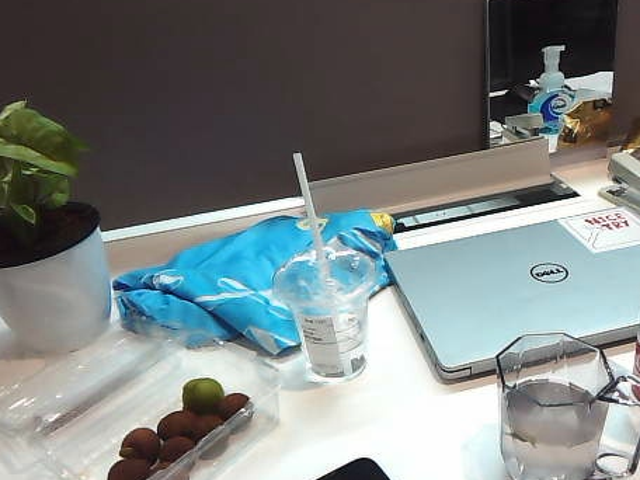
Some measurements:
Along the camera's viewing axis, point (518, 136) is 95.5 cm out.
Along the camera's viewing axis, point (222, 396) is 57.4 cm out.
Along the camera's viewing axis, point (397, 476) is 49.7 cm out.
